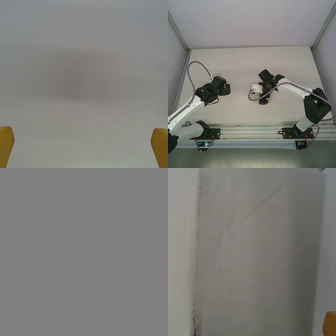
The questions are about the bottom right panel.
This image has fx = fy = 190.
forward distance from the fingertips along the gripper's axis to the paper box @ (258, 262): 73 mm
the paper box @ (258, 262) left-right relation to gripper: right
